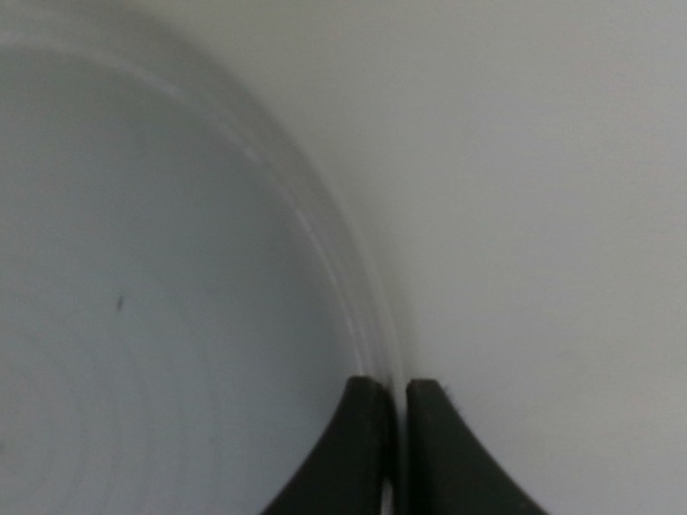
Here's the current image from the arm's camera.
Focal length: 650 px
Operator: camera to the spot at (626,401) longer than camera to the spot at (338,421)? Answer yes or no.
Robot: yes
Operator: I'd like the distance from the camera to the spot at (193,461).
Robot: 13 cm
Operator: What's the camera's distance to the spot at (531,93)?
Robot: 13 cm
